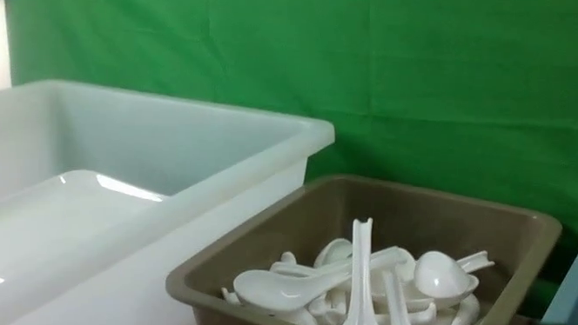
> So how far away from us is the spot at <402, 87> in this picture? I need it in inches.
Roughly 29 in from the viewpoint.
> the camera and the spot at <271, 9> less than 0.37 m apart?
no
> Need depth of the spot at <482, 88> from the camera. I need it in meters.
The spot at <482, 88> sits about 0.70 m away.
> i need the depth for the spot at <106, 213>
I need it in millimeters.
Roughly 810 mm.
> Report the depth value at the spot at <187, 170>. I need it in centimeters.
The depth is 85 cm.
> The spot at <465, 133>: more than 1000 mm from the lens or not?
no
